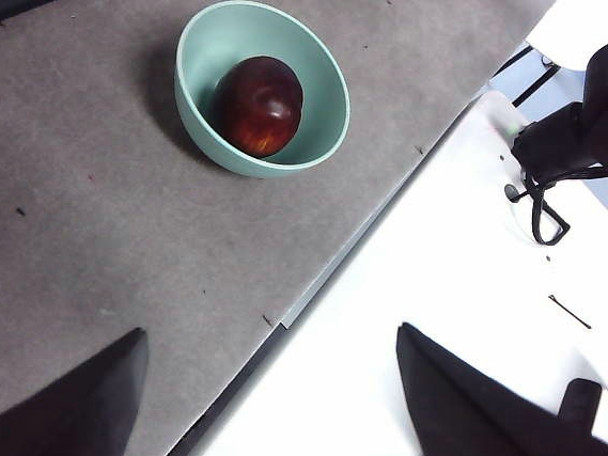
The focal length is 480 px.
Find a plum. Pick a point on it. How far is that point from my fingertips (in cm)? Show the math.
Where the fingertips would meet: at (277, 339), depth ≈ 12.3 cm
Plum: at (258, 106), depth ≈ 29.9 cm
Forward = object depth - fingertip depth = 29.9 - 12.3 = 17.6 cm
Right of the fingertips ≈ -1.1 cm
Down from the fingertips ≈ -10.1 cm
Total distance = √(forward² + right² + down²) = √(17.6² + (-1.1)² + (-10.1)²) = 20.3 cm
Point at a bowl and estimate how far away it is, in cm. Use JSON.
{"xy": [200, 52], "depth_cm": 33.1}
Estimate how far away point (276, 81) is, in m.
0.303
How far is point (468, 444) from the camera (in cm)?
8.6
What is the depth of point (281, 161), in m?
0.343
